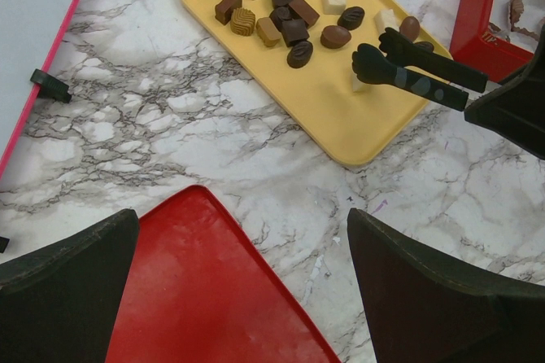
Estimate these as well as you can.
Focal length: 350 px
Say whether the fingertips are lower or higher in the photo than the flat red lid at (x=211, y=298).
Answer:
higher
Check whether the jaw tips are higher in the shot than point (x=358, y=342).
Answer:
yes
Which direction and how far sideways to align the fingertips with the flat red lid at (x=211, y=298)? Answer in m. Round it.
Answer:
left: 0.04 metres
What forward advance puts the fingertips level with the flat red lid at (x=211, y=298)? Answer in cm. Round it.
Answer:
about 4 centimetres
